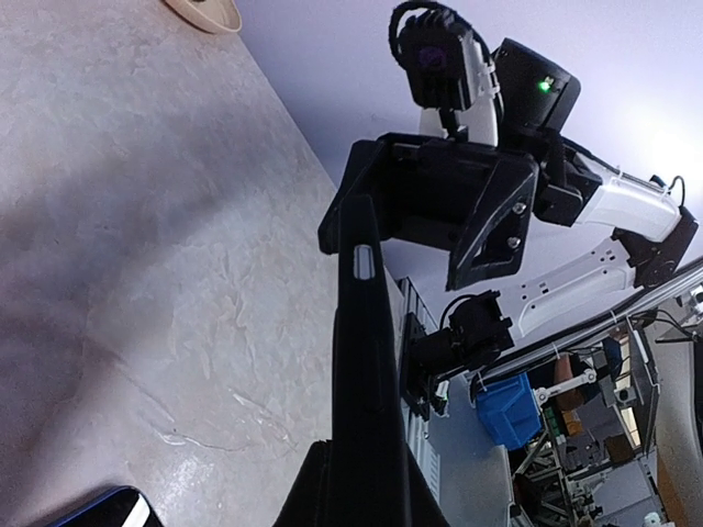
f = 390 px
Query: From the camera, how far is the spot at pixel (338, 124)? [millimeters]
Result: about 644mm
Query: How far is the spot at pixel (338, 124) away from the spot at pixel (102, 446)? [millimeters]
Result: about 607mm
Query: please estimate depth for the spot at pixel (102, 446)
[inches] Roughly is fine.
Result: about 5in
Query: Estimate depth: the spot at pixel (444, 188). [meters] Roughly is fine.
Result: about 0.23m
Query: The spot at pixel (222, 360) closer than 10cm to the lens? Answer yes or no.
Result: no
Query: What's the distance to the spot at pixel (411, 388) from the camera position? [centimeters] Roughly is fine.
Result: about 48cm
